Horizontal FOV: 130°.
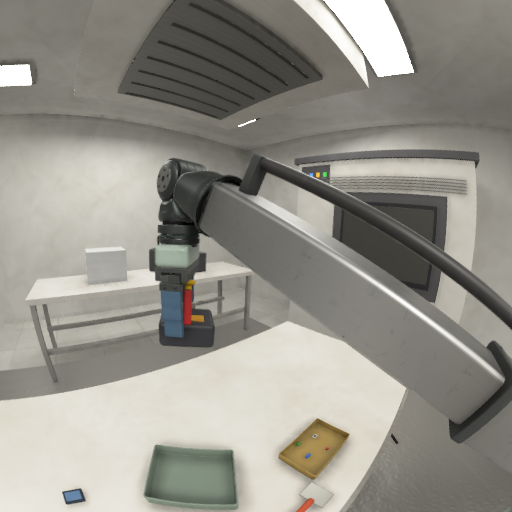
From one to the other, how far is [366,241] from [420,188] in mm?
766

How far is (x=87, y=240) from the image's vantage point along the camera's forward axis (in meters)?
2.624

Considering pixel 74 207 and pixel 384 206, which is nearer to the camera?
pixel 384 206

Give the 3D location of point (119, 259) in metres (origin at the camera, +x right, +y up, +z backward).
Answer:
(-1.280, -0.033, -1.844)

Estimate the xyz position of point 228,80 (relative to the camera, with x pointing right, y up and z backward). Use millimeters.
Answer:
(-204, 1301, -1305)

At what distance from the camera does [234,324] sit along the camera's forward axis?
3.039m

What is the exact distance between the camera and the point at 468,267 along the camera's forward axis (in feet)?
4.413

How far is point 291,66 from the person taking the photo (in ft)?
3.586

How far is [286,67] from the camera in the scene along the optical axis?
1.115 metres

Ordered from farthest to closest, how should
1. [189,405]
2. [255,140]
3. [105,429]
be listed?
[255,140] → [189,405] → [105,429]

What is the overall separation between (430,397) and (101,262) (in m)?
2.230

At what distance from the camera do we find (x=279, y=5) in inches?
23.65

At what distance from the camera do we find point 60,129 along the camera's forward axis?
1966 millimetres

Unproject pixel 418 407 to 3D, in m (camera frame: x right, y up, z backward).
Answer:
(1.407, -1.312, -1.269)

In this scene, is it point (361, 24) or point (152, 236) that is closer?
point (361, 24)

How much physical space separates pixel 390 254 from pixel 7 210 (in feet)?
15.326

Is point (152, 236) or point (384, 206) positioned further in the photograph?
point (152, 236)

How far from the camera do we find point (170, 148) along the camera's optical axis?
3.315 metres

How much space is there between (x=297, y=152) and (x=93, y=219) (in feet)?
11.395

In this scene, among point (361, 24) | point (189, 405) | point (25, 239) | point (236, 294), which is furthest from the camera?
point (236, 294)

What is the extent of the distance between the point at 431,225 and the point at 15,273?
493.2 cm

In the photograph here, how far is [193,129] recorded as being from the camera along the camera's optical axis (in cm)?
330.1

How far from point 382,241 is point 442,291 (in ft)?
2.535
